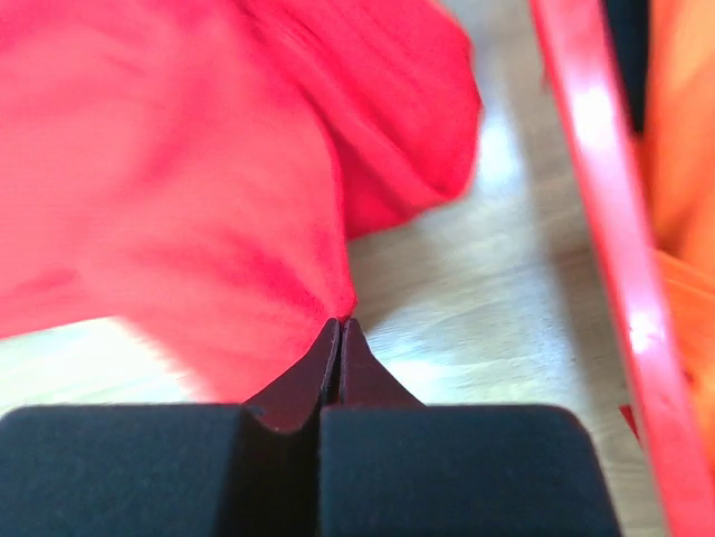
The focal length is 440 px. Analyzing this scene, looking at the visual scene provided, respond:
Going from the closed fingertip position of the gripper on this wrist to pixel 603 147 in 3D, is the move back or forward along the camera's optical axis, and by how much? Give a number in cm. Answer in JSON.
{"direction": "back", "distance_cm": 3.5}

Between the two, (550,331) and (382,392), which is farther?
(550,331)

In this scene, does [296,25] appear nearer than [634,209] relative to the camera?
No

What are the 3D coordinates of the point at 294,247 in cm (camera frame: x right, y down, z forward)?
(-3.2, -1.1, 21.0)

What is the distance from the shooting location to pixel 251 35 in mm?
203

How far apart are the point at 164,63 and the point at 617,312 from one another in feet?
0.75

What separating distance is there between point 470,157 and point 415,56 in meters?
0.05

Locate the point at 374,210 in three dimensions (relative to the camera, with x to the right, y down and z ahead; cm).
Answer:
(0.7, -2.8, 20.6)

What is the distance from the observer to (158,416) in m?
0.03

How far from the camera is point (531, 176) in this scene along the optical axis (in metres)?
0.19

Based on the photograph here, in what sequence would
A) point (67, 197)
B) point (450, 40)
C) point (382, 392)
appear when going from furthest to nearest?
1. point (67, 197)
2. point (450, 40)
3. point (382, 392)

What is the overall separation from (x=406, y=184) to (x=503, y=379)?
104 mm

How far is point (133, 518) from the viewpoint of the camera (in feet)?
0.10

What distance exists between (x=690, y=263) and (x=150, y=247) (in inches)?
9.47

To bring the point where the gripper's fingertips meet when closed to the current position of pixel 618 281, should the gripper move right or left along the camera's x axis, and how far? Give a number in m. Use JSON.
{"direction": "right", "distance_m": 0.076}

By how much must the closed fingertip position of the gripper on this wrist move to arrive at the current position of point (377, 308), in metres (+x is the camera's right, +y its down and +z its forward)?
(0.014, -0.001, 0.070)

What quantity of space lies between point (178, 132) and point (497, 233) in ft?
0.55

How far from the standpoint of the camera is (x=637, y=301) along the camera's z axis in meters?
0.12

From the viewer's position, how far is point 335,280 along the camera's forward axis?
202mm

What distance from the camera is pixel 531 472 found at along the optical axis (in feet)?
0.10

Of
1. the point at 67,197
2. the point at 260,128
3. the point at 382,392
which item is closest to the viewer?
the point at 382,392

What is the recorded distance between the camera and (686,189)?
0.14 meters

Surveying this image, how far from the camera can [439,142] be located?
0.633 feet

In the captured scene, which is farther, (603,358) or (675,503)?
(603,358)

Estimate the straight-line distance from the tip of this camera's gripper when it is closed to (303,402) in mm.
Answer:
69

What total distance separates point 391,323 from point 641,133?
0.13m

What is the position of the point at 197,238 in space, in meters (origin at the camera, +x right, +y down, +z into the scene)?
(-0.085, -0.017, 0.228)
